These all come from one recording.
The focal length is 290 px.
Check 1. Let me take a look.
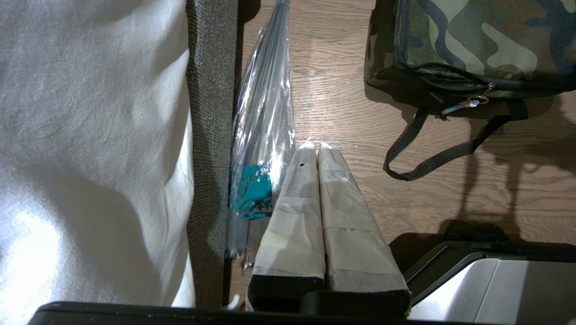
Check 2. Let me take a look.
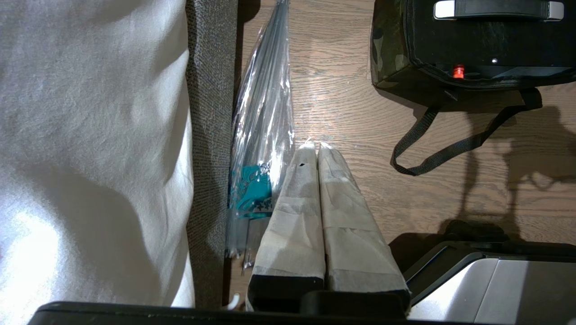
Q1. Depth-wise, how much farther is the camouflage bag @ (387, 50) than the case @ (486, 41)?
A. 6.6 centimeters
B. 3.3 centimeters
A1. A.

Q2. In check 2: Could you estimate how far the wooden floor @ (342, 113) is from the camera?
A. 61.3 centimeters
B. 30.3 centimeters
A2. A.

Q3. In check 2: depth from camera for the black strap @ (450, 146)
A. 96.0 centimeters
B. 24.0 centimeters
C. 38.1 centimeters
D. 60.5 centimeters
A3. D.

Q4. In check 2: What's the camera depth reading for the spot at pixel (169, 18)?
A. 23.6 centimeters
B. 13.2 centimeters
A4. A.

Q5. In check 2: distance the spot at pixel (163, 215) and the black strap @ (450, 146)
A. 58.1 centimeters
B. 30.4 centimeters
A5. A.

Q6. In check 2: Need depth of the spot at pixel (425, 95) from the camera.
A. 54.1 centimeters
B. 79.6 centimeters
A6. A.

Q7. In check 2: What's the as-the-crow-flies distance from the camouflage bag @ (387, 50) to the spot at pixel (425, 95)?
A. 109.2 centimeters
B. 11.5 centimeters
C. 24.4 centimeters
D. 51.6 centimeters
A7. B.

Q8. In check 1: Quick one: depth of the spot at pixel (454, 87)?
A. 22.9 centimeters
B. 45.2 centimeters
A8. B.

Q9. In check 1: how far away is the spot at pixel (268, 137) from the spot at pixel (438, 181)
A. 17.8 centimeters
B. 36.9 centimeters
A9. B.

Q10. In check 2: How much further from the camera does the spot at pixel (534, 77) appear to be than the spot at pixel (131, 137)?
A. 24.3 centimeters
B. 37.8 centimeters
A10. A.

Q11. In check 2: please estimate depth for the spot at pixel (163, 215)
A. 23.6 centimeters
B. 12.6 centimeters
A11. A.

